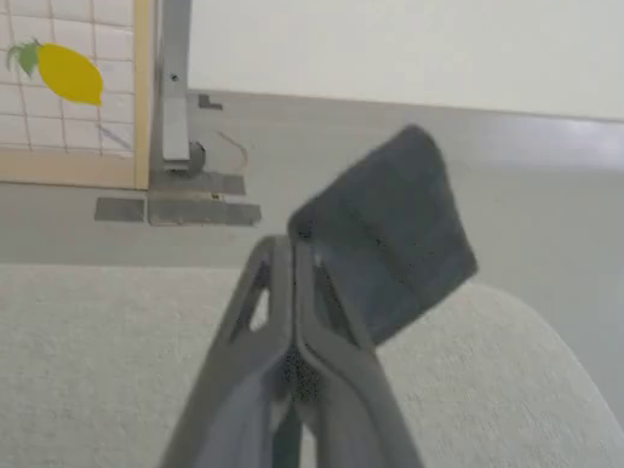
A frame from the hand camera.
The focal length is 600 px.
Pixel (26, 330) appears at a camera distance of 12.9 inches.
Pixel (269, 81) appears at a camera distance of 39.6 inches.
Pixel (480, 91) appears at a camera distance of 42.5 inches.
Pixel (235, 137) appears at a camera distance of 41.3 inches.
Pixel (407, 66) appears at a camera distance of 40.0 inches.
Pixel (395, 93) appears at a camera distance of 41.6 inches.
